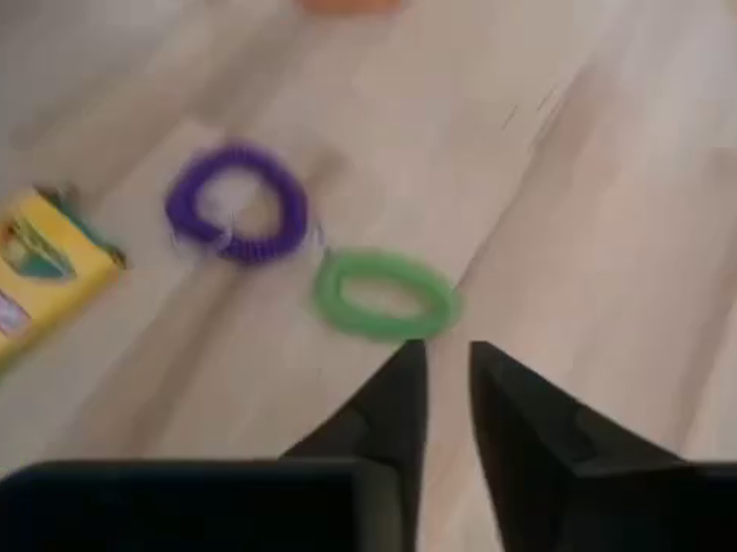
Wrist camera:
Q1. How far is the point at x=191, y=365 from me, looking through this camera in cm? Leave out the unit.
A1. 19

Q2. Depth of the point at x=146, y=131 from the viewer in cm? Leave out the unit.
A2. 21

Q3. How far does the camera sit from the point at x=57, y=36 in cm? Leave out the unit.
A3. 21

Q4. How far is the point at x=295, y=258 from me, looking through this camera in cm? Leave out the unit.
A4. 21

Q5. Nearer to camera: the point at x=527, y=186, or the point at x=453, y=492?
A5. point at x=453, y=492

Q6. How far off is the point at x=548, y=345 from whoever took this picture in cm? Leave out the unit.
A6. 23

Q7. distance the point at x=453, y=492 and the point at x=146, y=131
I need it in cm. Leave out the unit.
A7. 19

